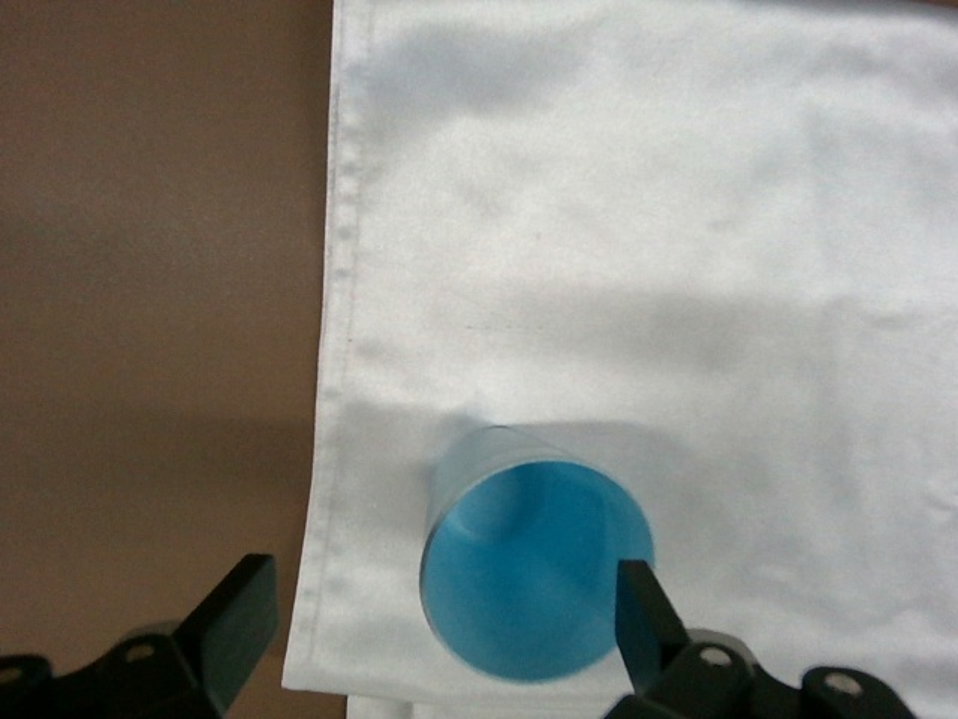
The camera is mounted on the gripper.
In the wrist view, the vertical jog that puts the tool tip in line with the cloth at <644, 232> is 11.2 cm up.
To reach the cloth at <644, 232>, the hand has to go right.
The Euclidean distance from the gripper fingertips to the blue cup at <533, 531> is 10.5 cm.
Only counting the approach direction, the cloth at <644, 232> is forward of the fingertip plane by 9.9 cm.
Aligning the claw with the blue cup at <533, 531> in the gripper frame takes 3.3 cm right and 2.1 cm down.
